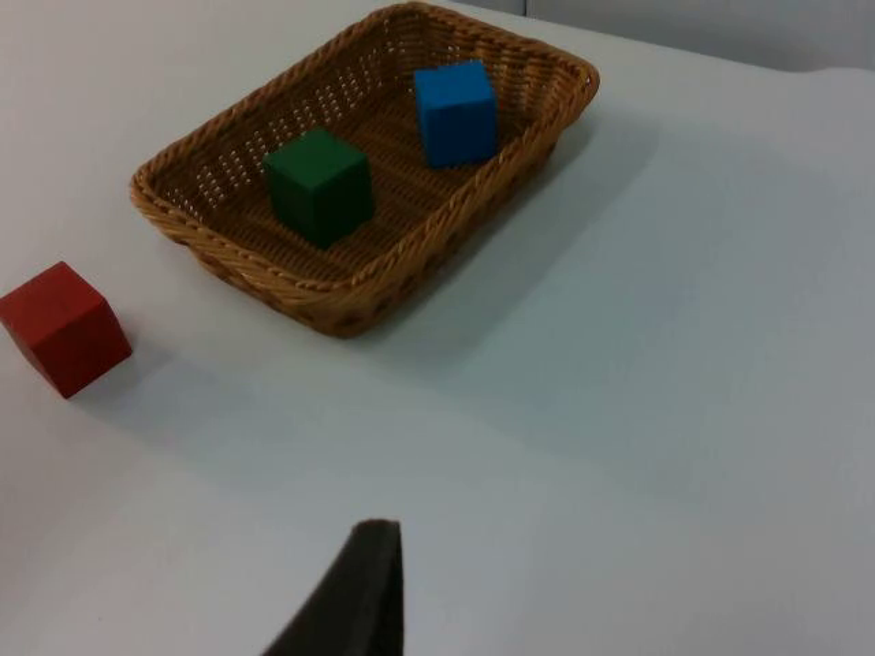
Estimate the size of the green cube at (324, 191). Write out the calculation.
Physical span ~ 6.8 cm
Edge pixels: (295, 140), (348, 233)
Span in the image = sqrt((348 - 295)**2 + (233 - 140)**2) = 107 px
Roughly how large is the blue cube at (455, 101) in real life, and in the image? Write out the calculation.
Physical span ~ 6.8 cm
Edge pixels: (450, 66), (465, 163)
Span in the image = sqrt((465 - 450)**2 + (163 - 66)**2) = 98 px
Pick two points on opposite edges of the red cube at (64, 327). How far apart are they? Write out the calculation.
Physical span ~ 6.8 cm
Edge pixels: (31, 279), (98, 376)
Span in the image = sqrt((98 - 31)**2 + (376 - 279)**2) = 118 px
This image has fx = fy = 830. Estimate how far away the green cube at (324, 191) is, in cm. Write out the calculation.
Depth = focal length * physical span / span in the image = 830 * 6.8 / 107 = 52.7 cm
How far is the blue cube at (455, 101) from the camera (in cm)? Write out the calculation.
Depth = focal length * physical span / span in the image = 830 * 6.8 / 98 = 57.6 cm
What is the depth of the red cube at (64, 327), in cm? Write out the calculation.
Depth = focal length * physical span / span in the image = 830 * 6.8 / 118 = 47.8 cm
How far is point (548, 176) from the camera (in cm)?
60.9
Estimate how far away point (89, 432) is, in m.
0.48
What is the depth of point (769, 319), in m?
0.51
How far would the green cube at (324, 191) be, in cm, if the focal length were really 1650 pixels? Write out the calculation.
Depth = focal length * physical span / span in the image = 1650 * 6.8 / 107 = 104.9 cm
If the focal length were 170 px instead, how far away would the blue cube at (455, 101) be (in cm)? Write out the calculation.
Depth = focal length * physical span / span in the image = 170 * 6.8 / 98 = 11.8 cm
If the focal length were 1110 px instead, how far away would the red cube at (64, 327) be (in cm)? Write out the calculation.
Depth = focal length * physical span / span in the image = 1110 * 6.8 / 118 = 64.0 cm
